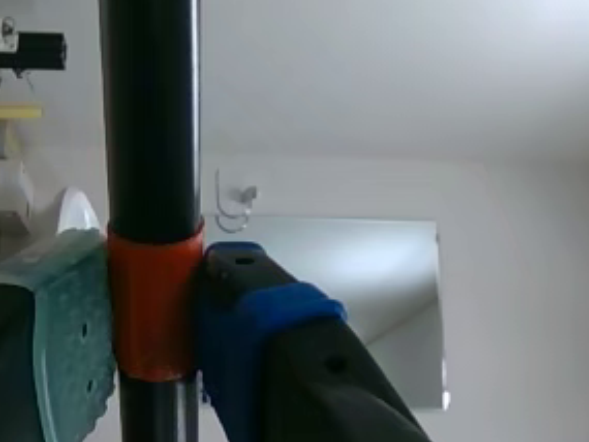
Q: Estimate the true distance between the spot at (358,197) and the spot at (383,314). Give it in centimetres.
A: 40.2cm
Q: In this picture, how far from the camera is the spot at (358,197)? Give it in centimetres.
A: 275.0cm
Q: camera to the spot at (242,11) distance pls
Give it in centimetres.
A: 196.6cm
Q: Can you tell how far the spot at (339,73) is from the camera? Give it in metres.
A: 2.243m
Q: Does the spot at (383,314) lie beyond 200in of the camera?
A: no
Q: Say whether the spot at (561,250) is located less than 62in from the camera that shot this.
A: no
